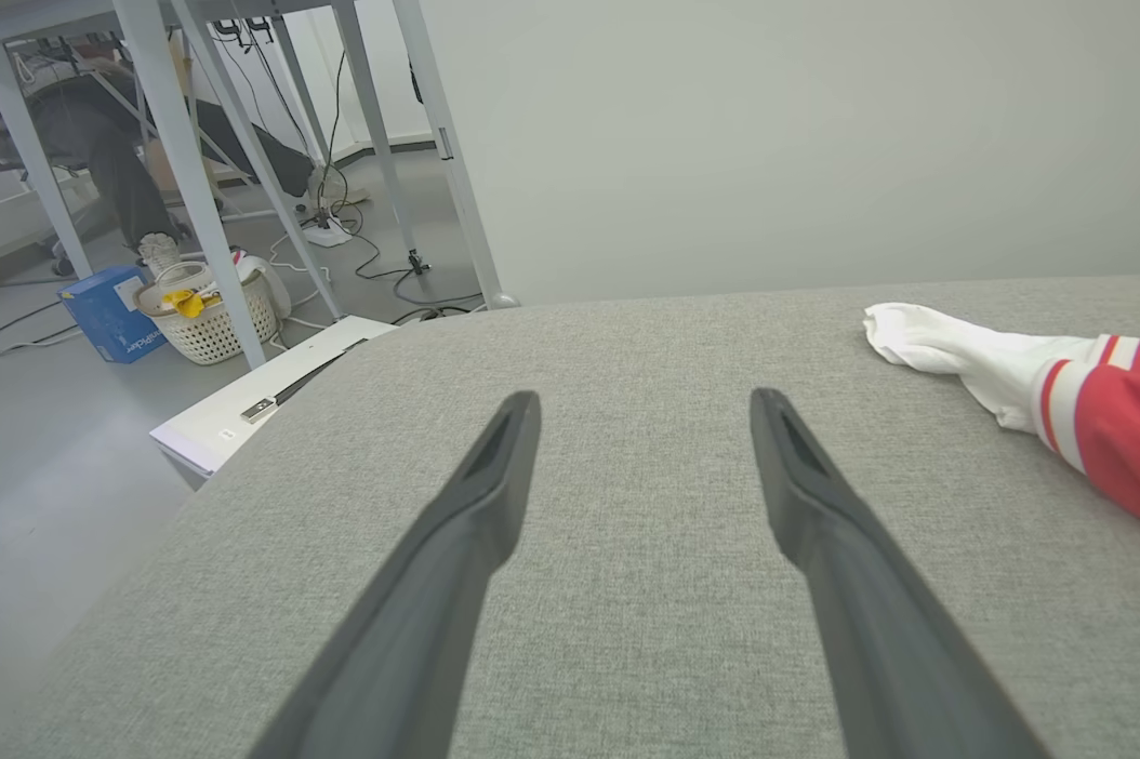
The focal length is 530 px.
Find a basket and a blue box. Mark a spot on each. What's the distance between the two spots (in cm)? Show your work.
Basket: pixel (203, 318), depth ≈ 109.1 cm
Blue box: pixel (111, 313), depth ≈ 117.3 cm
Difference across the image ≈ 29.6 cm
Depth difference = 117.3 − 109.1 = 8.2 cm
Total distance = √(difference across the image² + depth difference²) = √(29.6² + 8.2²) = 30.7 cm
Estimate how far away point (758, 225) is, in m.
0.534
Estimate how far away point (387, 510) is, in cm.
24.1
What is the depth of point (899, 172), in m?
0.484
